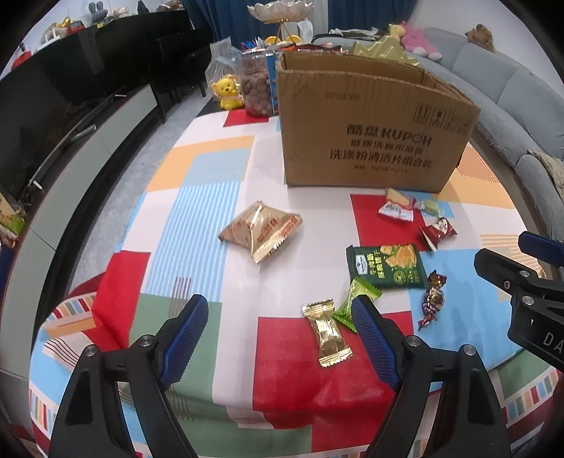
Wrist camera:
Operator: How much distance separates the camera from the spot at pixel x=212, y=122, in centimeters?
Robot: Maybe 41.6 cm.
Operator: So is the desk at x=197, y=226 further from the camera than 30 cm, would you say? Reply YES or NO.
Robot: NO.
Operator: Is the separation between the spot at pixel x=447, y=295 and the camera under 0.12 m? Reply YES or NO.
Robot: NO.
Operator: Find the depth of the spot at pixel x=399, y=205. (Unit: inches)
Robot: About 9.3 in from the camera.
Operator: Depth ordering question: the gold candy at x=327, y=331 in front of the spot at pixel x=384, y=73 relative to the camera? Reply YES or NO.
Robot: YES.
